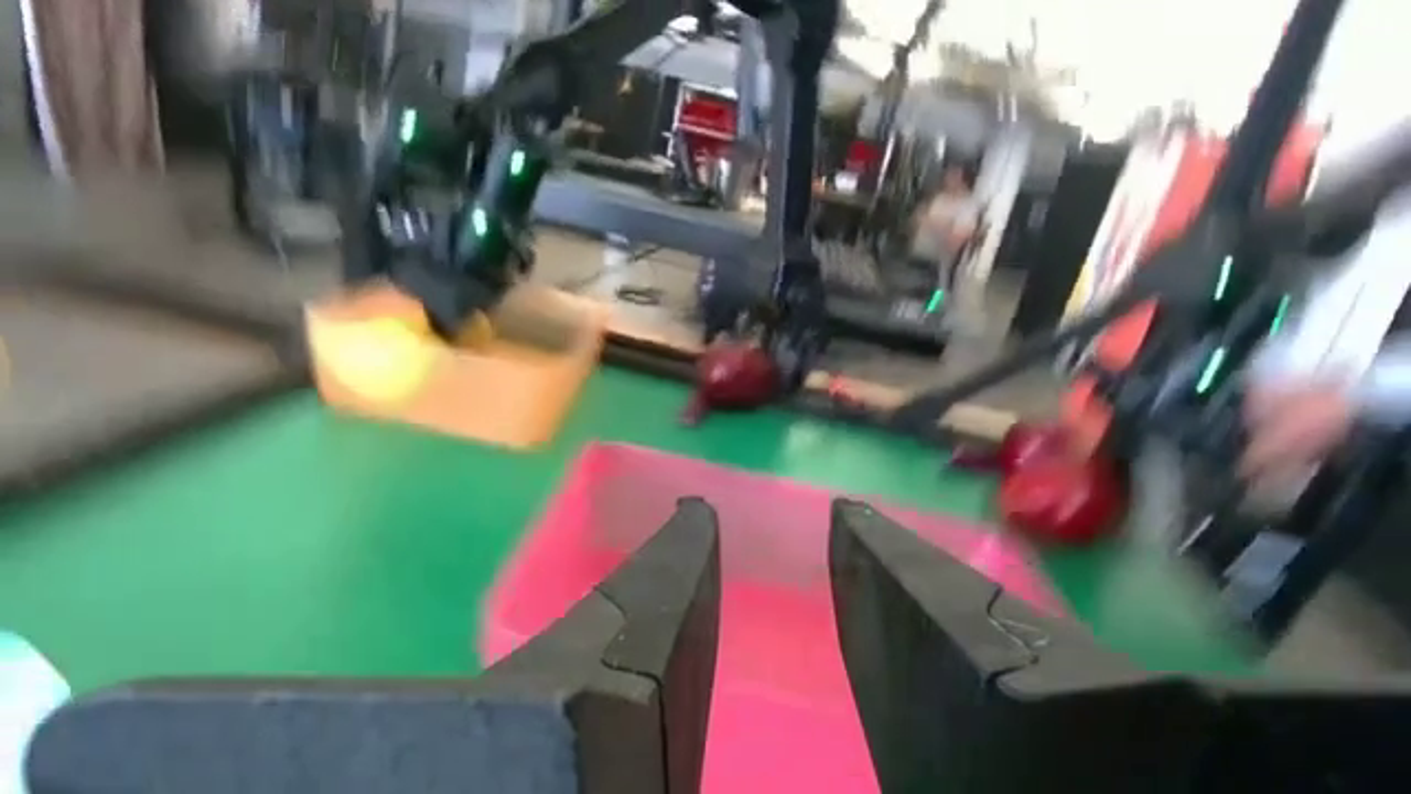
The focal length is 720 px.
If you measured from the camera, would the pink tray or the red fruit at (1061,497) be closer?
the pink tray
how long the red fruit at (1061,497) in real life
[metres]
about 0.102 metres
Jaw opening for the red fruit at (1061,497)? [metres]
about 0.070 metres
